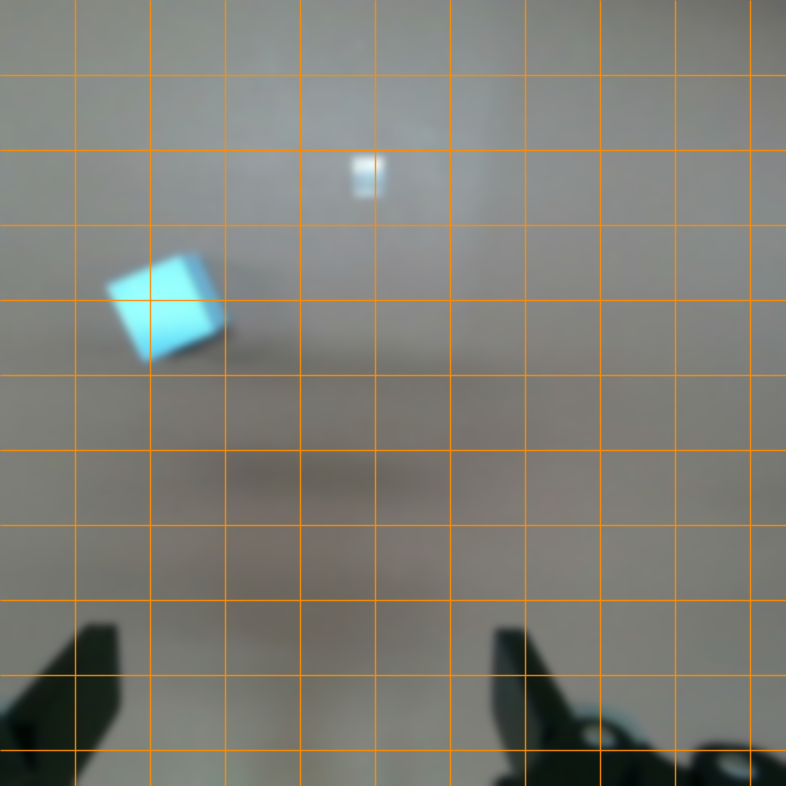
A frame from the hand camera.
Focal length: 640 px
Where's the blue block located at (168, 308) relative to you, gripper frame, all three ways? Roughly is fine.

Left: 124 millimetres, then up: 103 millimetres, then forward: 314 millimetres

